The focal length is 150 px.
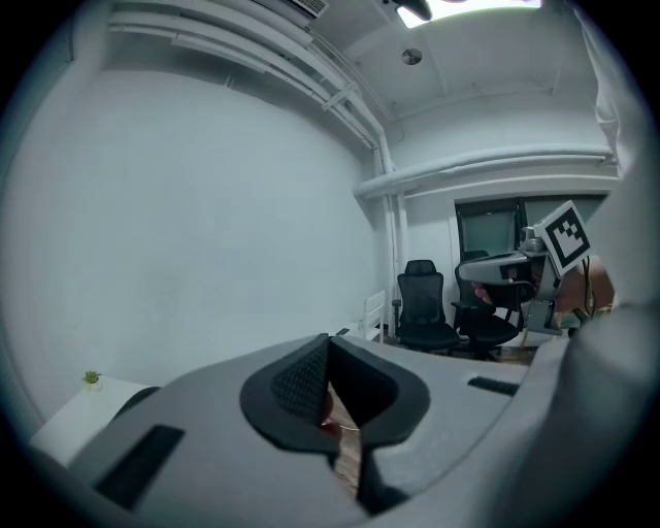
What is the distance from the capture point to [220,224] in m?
0.82

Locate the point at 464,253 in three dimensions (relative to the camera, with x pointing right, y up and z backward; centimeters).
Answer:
(155.8, 9.8, -143.7)

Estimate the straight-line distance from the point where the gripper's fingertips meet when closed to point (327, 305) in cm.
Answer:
141.5

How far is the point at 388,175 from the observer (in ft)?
5.10

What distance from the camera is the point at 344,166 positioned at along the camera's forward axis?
1.80m

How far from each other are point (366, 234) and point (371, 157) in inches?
49.35

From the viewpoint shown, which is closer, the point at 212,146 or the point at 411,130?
the point at 212,146

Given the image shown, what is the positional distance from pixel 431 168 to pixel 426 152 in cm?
59.7

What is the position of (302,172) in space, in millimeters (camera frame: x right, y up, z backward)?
(-230, 815, -1297)

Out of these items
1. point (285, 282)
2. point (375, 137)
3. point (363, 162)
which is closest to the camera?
point (285, 282)

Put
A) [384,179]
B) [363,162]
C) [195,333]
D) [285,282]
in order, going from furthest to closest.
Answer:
[363,162], [384,179], [285,282], [195,333]

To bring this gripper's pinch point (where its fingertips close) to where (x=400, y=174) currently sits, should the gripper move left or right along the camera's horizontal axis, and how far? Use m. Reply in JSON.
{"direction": "right", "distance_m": 0.779}

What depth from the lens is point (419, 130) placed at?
61.26 inches

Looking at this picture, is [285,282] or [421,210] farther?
[421,210]

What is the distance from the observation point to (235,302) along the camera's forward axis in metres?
0.87

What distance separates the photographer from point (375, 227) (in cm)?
227.4

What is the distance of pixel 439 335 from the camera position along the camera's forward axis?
1.08 meters

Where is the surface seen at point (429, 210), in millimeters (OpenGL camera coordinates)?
(1326, 666, -1767)

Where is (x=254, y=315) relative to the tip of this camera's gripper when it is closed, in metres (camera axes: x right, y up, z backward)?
(-0.500, -0.303, -0.843)

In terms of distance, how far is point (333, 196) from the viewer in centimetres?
160.9

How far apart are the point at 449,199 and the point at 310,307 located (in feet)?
6.83

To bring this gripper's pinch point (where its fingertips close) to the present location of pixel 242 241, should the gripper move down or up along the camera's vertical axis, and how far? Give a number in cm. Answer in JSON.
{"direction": "up", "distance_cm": 18.2}

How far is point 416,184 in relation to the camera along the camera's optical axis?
1547 mm

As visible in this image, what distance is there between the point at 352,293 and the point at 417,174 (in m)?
1.50

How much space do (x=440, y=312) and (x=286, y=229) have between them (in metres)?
1.73

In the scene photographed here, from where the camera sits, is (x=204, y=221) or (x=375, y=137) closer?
(x=204, y=221)

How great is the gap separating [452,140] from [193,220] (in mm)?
2712
